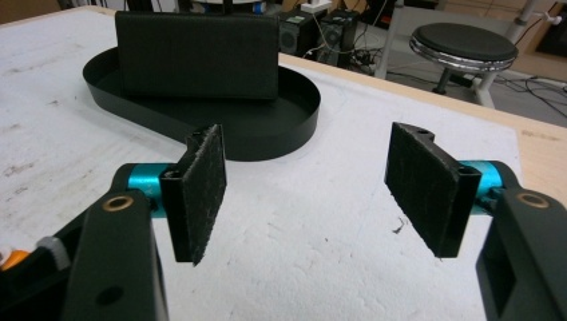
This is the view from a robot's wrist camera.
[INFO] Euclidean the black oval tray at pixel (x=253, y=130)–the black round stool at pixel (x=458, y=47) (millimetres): 826
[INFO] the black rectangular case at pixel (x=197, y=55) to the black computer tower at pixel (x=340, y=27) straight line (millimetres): 1446
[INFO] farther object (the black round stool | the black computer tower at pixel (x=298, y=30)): black computer tower
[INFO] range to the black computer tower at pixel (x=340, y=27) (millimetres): 1577
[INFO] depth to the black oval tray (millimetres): 313
